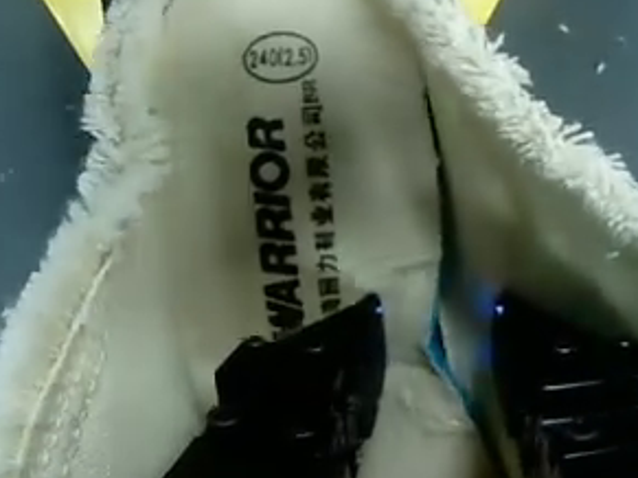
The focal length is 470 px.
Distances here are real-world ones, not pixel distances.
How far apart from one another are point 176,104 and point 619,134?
0.130 metres

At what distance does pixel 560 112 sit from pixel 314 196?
78 mm

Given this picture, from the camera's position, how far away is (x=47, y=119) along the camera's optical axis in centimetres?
12.3

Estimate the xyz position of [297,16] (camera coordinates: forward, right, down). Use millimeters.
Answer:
(99, -7, -51)

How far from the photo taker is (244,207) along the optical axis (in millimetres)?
109

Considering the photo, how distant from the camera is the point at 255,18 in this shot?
0.328ft

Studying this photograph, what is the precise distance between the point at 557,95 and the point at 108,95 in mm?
123

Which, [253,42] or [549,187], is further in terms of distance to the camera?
[253,42]

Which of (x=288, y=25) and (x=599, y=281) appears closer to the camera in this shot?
(x=599, y=281)

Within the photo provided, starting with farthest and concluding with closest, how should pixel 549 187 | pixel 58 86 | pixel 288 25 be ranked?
pixel 58 86
pixel 288 25
pixel 549 187

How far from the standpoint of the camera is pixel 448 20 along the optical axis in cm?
7.9

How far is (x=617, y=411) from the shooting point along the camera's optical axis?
0.062 meters

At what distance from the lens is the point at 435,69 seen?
8.6cm

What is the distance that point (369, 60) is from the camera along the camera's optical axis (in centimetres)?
10.0

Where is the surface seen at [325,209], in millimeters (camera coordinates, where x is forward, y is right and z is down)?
(110, 2, -7)

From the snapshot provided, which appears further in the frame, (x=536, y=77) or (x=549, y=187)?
(x=536, y=77)

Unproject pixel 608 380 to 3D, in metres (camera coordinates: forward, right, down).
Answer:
(0.069, 0.049, 0.028)

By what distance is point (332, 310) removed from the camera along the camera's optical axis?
0.370ft

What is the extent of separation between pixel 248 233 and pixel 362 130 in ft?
0.119

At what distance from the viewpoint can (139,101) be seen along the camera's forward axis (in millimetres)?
94

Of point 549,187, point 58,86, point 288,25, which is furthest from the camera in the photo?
point 58,86

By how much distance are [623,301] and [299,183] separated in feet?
0.244

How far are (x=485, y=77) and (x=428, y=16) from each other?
0.057 feet
